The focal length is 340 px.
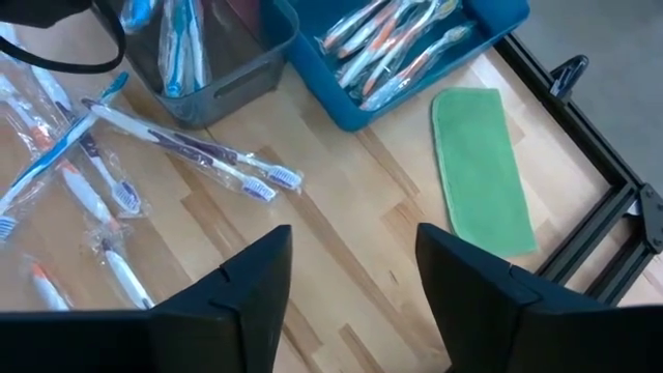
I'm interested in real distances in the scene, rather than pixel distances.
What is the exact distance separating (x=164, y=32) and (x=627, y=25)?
7.833 feet

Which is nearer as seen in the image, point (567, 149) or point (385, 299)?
point (385, 299)

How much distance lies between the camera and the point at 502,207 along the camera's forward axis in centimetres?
37.2

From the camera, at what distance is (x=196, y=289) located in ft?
0.22

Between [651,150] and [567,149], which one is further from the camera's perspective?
[651,150]

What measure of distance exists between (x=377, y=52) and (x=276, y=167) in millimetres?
170

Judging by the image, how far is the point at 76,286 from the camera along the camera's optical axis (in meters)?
0.28

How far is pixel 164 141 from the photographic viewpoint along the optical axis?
0.30 m

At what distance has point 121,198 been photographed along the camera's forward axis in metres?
0.29

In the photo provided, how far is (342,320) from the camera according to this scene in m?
0.31

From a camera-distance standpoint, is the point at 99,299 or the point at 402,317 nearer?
the point at 99,299

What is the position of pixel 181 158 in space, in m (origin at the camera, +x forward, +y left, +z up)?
(0.317, 0.140, 0.024)

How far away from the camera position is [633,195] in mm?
392

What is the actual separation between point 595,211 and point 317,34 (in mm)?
381

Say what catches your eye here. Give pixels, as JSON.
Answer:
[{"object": "clear smoky-grey bin", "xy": [224, 57]}]

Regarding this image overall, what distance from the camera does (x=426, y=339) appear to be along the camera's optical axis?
1.053ft

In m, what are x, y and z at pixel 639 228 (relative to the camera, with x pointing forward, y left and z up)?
(0.388, -0.361, -0.052)

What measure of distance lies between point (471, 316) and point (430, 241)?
0.078 ft
